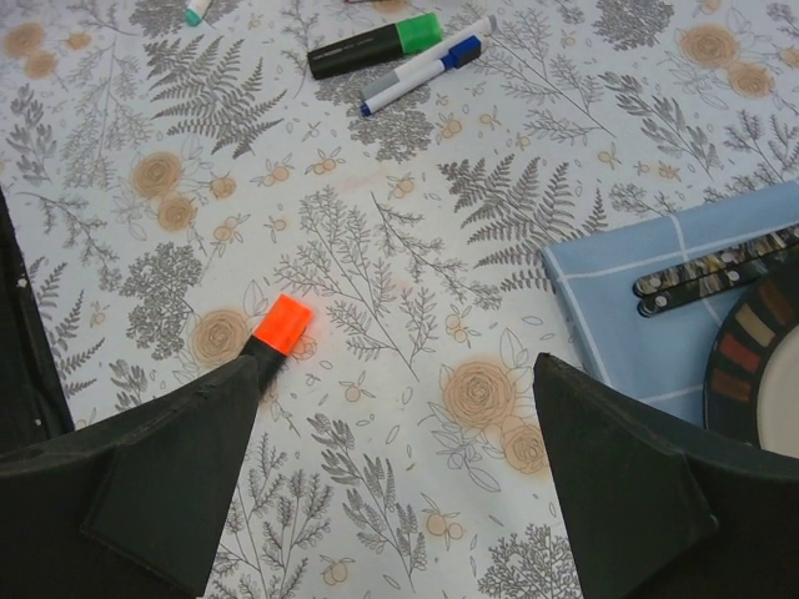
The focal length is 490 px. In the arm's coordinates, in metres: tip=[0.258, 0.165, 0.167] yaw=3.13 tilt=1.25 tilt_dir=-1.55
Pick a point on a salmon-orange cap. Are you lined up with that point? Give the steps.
Salmon-orange cap: at (284, 323)
Where the gripper would land if it went straight down: (420, 430)
Offset right in the picture ≈ -0.084 m
Offset up in the picture ≈ 0.064 m
Picture right, in the arm's axes = (cos(yaw), sin(yaw)) = (cos(3.13), sin(3.13)) = (-1.000, 0.012)
Picture up, in the arm's axes = (-sin(yaw), cos(yaw)) = (-0.012, -1.000)
Move = offset right * picture right + offset up * picture up = -0.084 * (-1.000, 0.012) + 0.064 * (-0.012, -1.000) = (0.083, -0.065) m
Target = tip + move = (0.258, 0.165) + (0.083, -0.065) = (0.341, 0.100) m
Distance to move = sqrt(0.083^2 + (-0.065)^2) = 0.105 m
Lined up (within 0.02 m)? 0.105 >= 0.02, so no
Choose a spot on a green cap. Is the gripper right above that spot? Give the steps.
Green cap: at (420, 31)
Where the gripper would land if it went straight down: (420, 430)
Offset right in the picture ≈ 0.004 m
Offset up in the picture ≈ 0.293 m
Picture right, in the arm's axes = (cos(yaw), sin(yaw)) = (cos(3.13), sin(3.13)) = (-1.000, 0.012)
Picture up, in the arm's axes = (-sin(yaw), cos(yaw)) = (-0.012, -1.000)
Move = offset right * picture right + offset up * picture up = 0.004 * (-1.000, 0.012) + 0.293 * (-0.012, -1.000) = (-0.008, -0.293) m
Target = tip + move = (0.258, 0.165) + (-0.008, -0.293) = (0.250, -0.128) m
Distance to move = sqrt((-0.008)^2 + (-0.293)^2) = 0.293 m
Lined up (within 0.02 m)? 0.293 >= 0.02, so no
